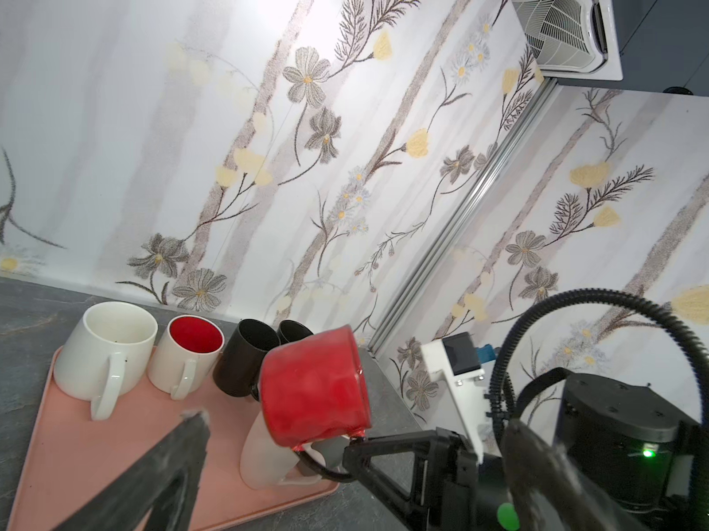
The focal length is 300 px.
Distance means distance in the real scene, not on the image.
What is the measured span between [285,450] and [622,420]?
1.090ft

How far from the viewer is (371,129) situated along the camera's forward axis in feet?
2.272

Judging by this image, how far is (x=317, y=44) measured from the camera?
0.555 m

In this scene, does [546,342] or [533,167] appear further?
[533,167]

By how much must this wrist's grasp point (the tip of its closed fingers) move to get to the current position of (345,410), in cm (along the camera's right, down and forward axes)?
(-0.6, 6.6, 16.0)

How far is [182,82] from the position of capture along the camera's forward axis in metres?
0.483

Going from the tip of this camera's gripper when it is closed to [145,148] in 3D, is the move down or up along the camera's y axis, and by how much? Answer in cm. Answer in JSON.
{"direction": "up", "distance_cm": 23.6}

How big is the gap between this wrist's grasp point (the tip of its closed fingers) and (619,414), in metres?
0.182

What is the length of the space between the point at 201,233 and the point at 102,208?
16.0 cm

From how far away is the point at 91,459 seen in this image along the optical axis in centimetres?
32.3

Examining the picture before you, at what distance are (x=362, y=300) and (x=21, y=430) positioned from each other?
29.07 inches

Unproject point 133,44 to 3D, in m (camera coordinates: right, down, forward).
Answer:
(-0.328, -0.305, 0.434)

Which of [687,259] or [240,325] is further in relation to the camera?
[687,259]

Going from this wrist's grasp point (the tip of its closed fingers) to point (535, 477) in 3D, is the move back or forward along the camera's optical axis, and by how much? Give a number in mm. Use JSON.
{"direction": "back", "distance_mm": 18}

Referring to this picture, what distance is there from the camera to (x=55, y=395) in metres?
0.350

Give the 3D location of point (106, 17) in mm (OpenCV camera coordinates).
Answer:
(-347, -323, 408)

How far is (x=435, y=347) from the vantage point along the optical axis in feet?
0.853

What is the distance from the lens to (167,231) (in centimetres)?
57.3

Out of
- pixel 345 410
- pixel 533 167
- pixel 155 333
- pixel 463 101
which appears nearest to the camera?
pixel 345 410

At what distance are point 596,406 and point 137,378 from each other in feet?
1.623

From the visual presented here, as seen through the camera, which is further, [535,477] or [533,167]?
[533,167]

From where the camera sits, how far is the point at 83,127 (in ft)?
1.470

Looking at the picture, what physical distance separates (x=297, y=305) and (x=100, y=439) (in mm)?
501

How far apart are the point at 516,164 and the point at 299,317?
76.6 cm

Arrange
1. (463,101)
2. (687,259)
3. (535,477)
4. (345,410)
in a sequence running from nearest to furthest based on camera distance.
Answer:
1. (535,477)
2. (345,410)
3. (687,259)
4. (463,101)

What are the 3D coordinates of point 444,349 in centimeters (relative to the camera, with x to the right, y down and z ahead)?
(7.8, 6.8, 25.8)

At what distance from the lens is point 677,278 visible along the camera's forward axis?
0.588 metres
